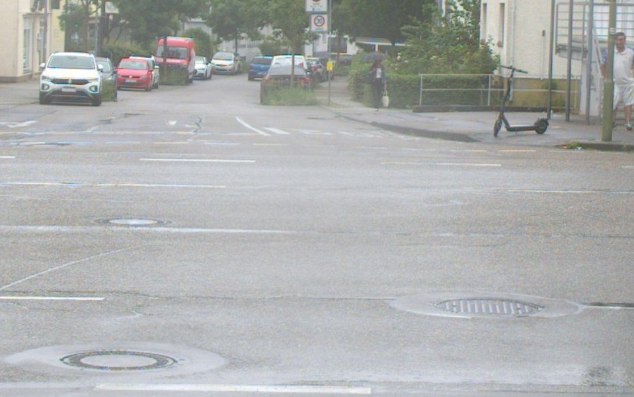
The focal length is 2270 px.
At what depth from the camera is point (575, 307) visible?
53.1ft

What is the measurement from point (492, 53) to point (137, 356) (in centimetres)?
6266

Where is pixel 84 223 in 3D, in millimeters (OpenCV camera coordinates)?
(-2157, 229, 20921)

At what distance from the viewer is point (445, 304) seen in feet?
52.4

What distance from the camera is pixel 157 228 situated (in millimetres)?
20751

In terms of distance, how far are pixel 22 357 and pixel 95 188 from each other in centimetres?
1053

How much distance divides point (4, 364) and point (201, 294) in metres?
3.29

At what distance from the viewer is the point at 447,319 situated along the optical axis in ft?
49.9

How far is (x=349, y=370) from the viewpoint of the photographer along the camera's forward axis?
43.9 feet

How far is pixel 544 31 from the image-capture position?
74539 millimetres

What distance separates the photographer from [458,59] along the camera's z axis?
7815 centimetres

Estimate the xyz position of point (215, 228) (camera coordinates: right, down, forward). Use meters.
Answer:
(-0.93, 0.27, 20.79)

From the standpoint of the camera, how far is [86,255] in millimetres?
18424

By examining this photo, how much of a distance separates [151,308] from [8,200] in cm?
718

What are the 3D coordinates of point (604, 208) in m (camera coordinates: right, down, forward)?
(2.92, 0.10, 23.18)

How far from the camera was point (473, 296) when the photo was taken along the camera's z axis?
16.2 meters

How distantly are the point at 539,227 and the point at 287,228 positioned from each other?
93.7 inches
